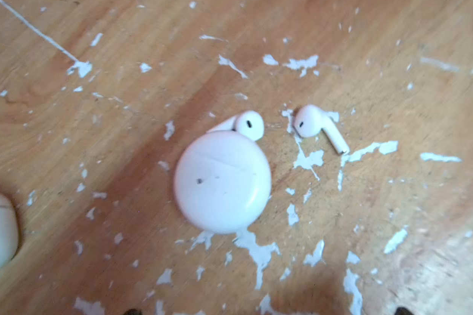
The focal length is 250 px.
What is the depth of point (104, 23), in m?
0.176
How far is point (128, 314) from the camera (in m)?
0.087
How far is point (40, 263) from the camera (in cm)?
14.7
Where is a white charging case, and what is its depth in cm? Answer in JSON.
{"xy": [222, 179], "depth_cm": 12.4}
